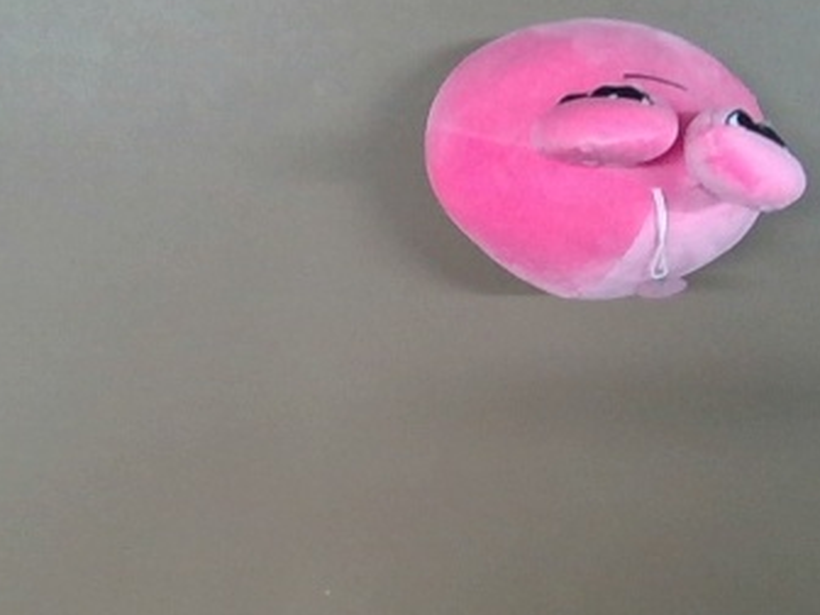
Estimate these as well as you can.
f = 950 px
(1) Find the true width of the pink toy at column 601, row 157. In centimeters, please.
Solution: 15.6
